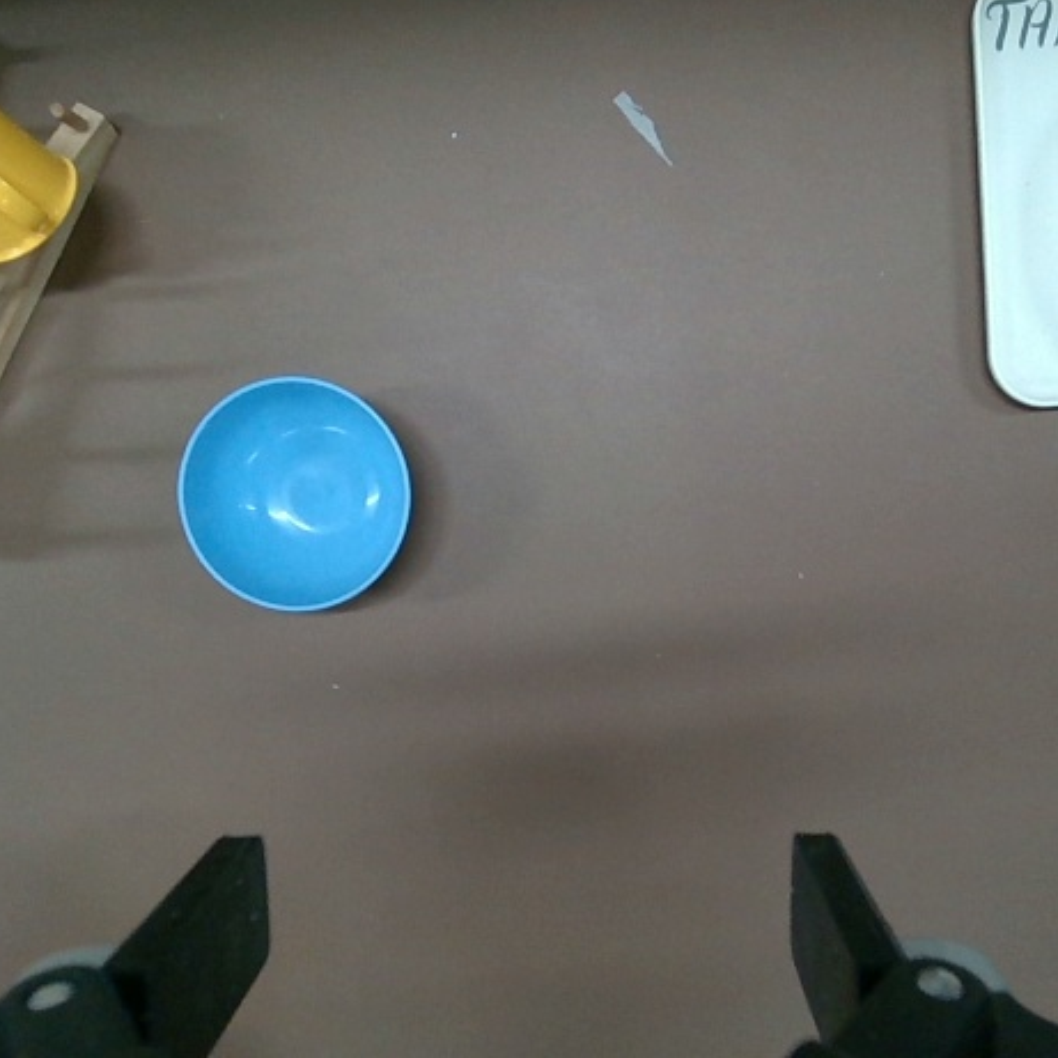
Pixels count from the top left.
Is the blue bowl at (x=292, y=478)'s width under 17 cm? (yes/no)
Yes.

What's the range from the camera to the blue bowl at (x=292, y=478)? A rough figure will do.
55 cm.

